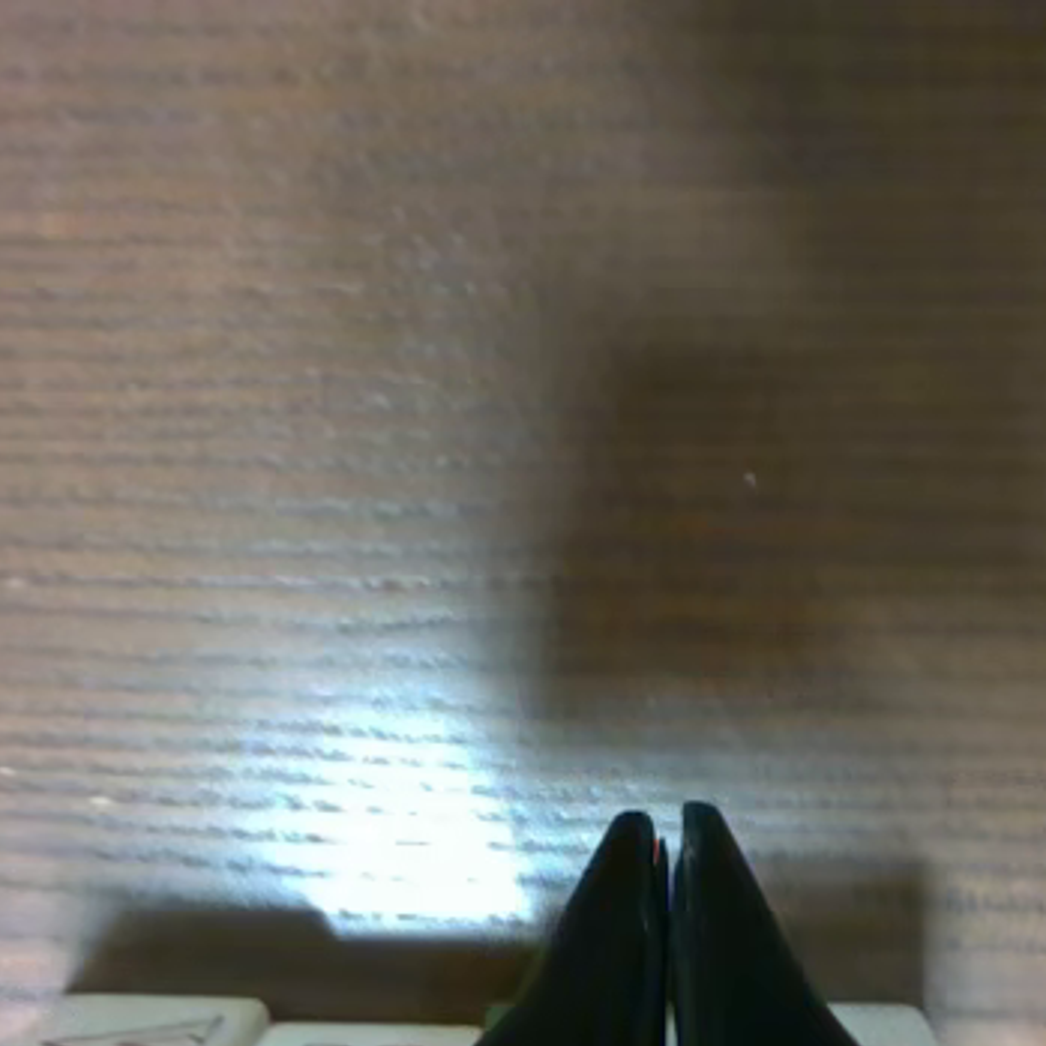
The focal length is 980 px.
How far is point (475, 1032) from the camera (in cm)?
13.3
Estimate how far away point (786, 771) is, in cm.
13.1
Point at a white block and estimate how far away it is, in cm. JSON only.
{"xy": [151, 1020], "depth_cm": 13.2}
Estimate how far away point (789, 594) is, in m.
0.130
